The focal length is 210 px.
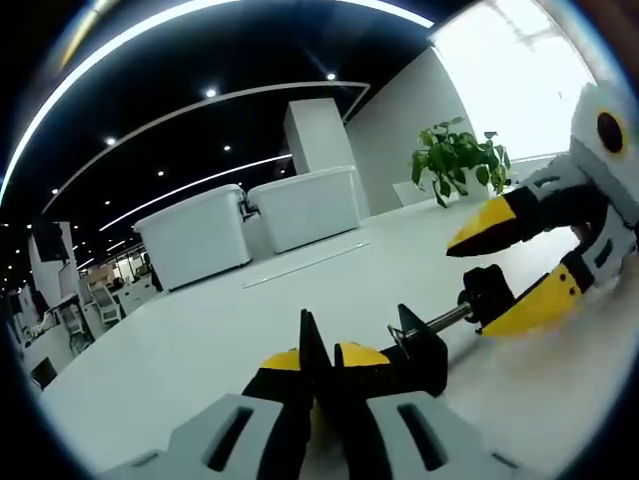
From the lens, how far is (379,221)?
2.603 feet

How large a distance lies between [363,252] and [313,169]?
248.2 cm

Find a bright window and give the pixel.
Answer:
(519, 80)

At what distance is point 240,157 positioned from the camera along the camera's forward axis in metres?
3.987

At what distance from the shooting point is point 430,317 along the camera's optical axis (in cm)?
15.1

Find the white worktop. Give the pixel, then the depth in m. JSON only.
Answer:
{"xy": [201, 340], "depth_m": 0.210}

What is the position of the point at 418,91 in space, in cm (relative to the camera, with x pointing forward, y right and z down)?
(208.6, 121.9, -201.9)

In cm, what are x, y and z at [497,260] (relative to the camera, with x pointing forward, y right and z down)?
(19.1, 20.2, 2.0)

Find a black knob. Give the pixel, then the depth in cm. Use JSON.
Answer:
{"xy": [488, 290], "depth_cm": 9.2}

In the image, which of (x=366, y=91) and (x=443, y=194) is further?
(x=366, y=91)

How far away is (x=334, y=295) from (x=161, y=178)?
4.831 meters

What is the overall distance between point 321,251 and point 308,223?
0.703 ft

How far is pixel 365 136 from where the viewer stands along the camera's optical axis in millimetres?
3462

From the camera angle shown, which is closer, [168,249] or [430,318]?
[430,318]

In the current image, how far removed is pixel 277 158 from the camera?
4.358 metres

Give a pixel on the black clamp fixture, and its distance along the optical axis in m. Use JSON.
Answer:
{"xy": [414, 352], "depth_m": 0.086}

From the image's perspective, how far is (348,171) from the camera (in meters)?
0.754

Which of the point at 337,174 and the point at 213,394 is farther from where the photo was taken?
the point at 337,174

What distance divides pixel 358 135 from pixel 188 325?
4.091 meters

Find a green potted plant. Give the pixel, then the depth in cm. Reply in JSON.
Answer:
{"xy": [458, 158], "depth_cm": 57.0}

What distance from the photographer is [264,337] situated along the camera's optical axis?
19.6 centimetres

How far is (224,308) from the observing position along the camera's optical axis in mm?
313
